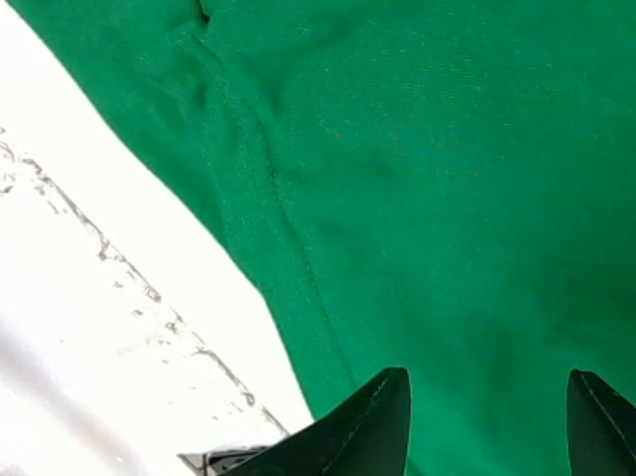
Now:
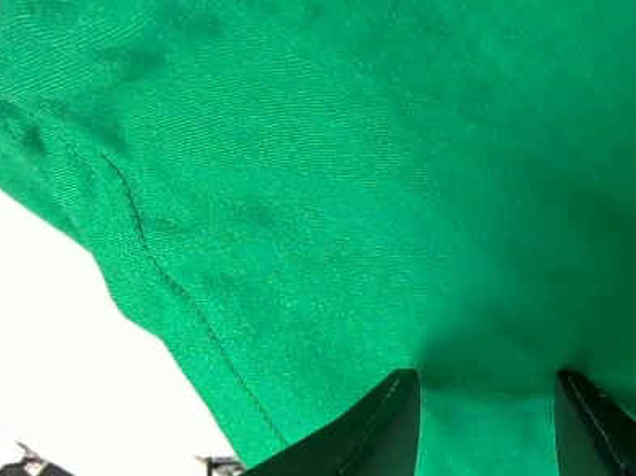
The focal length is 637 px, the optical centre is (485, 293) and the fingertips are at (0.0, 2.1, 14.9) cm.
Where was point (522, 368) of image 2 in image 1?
[577, 316]
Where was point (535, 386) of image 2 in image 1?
[585, 335]
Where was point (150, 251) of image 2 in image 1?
[279, 196]
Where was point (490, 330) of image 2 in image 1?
[557, 280]
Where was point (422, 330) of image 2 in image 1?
[495, 281]
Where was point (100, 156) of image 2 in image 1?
[252, 114]
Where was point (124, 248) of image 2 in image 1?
[253, 193]
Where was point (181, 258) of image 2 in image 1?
[303, 203]
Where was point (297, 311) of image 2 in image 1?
[389, 259]
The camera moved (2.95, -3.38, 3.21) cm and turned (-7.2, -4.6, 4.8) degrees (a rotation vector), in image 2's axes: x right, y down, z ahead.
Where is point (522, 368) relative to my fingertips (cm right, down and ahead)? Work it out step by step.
Match in image 1: (577, 316)
Lens distortion: small
Without the rotation = (577, 316) rotated by (7.2, 4.6, -4.8) degrees = (629, 225)
Shift in y = 225 - 368 = -143 px
Pixels from centre = 225 - 293 = -68 px
Depth = (focal length * move down - pixels from centre * move ahead) / shift = (637 * (-3.38) - (-68) * 3.21) / (-143) = (-2153.06 - (-218.28)) / (-143) = -1934.78 / (-143) = 13.5 cm
Right of the camera = (x - centre x) * depth / focal length = (522 - 485) * 13.5 / 637 = 0.8 cm
Down from the camera = (y - centre y) * depth / focal length = (368 - 293) * 13.5 / 637 = 1.6 cm
From the fingertips = (right, down, depth) - fingertips = (0.8, 1.6, 13.5) - (0.0, 2.1, 14.9) = (0.8, -0.5, -1.4) cm
Would closing now pinch that exact spot? maybe
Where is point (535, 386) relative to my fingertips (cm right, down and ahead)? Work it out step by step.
Match in image 1: (585, 335)
Lens distortion: small
Without the rotation = (585, 335) rotated by (7.2, 4.6, -4.8) degrees = (638, 244)
Shift in y = 244 - 386 = -142 px
Pixels from centre = 244 - 293 = -49 px
Depth = (focal length * move down - pixels from centre * move ahead) / shift = (637 * (-3.38) - (-49) * 3.21) / (-142) = (-2153.06 - (-157.29)) / (-142) = -1995.77 / (-142) = 14.1 cm
Right of the camera = (x - centre x) * depth / focal length = (535 - 485) * 14.1 / 637 = 1.1 cm
Down from the camera = (y - centre y) * depth / focal length = (386 - 293) * 14.1 / 637 = 2.1 cm
From the fingertips = (right, down, depth) - fingertips = (1.1, 2.1, 14.1) - (0.0, 2.1, 14.9) = (1.1, 0.0, -0.8) cm
Would closing now pinch that exact spot? yes
